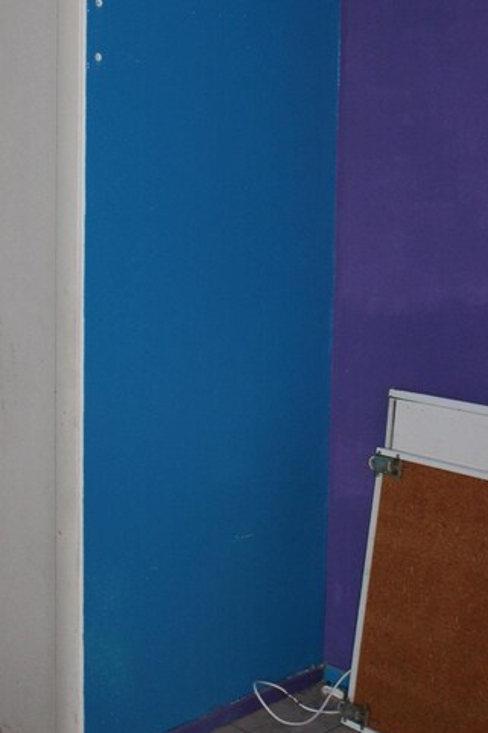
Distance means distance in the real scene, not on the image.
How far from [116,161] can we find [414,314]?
3.25 ft

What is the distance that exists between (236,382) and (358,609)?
82cm

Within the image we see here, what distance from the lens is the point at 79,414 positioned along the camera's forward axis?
120 inches

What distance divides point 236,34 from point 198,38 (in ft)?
0.49

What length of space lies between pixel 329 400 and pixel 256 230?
2.05 ft

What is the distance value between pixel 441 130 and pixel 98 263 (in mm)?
1047

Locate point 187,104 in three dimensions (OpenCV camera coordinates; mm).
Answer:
(-150, -699, 3160)

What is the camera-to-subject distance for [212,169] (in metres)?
3.26

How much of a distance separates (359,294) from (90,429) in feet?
3.19

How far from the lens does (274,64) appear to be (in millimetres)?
3371

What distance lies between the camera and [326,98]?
355 cm

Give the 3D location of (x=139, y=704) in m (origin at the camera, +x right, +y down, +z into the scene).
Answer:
(-0.28, 0.89, 3.32)

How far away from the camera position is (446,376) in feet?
11.1

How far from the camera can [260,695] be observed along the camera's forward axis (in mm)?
3668

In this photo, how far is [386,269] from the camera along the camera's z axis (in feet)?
11.5

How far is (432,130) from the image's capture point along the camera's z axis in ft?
11.0

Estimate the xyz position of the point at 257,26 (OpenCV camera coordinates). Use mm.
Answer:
(39, -954, 3307)

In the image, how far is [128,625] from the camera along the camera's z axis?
10.7ft

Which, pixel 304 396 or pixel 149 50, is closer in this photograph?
pixel 149 50
